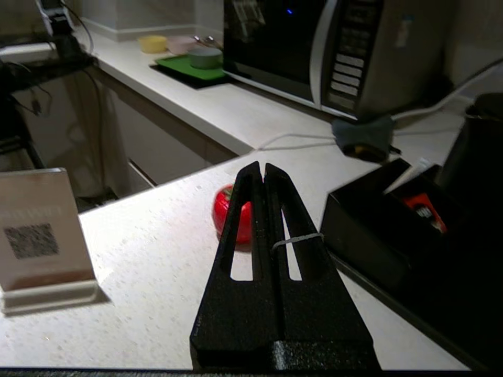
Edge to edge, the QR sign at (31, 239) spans 4 centimetres.
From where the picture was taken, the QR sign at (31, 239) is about 35 centimetres away.
